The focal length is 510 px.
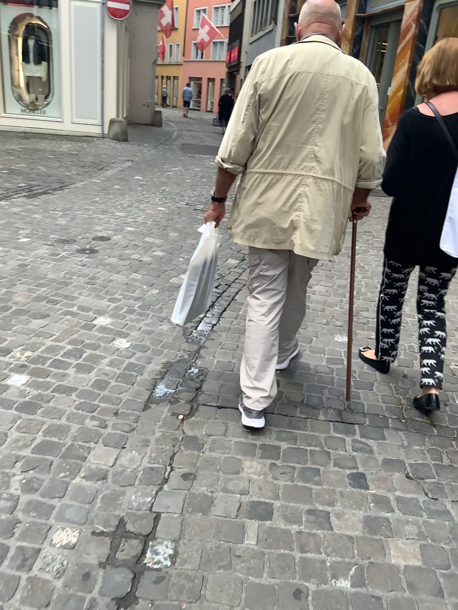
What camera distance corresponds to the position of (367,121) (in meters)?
1.90

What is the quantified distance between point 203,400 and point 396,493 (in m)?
0.91

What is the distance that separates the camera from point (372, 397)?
2373 mm

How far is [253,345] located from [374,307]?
30.8 inches

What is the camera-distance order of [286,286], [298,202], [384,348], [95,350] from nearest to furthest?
[298,202] < [286,286] < [384,348] < [95,350]

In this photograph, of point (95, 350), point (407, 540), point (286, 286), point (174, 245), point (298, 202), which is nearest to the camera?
point (407, 540)

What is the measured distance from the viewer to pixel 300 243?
6.21 feet

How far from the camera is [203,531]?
63.3 inches

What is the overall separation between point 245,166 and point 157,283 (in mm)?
1804

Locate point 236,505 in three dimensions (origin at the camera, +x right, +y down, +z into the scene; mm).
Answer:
(27, 700, 1722)

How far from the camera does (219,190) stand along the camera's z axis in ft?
6.63

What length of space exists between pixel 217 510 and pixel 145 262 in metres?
2.59

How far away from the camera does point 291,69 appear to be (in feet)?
5.90

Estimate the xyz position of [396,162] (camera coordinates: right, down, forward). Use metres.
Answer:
(0.68, -0.56, 2.08)

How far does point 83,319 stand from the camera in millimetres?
2953

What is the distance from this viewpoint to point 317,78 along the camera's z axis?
181 centimetres

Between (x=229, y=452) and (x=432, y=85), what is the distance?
1651mm

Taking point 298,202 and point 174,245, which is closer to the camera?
point 298,202

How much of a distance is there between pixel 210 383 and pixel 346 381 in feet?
2.21

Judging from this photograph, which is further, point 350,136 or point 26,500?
point 350,136

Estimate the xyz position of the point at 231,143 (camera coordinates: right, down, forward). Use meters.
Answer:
(0.01, -0.58, 1.91)

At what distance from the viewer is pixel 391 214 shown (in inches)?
85.2

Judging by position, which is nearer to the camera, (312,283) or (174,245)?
(312,283)
